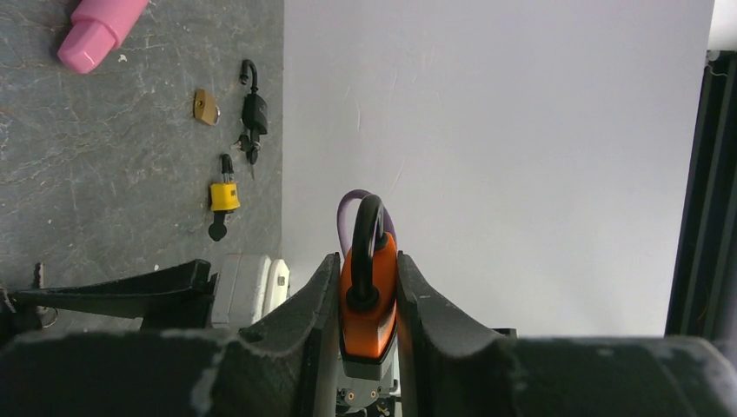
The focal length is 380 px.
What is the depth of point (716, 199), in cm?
192.8
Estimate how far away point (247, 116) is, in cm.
59.4
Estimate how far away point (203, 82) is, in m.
0.470
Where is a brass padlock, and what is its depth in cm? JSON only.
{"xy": [206, 108], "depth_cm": 45.4}
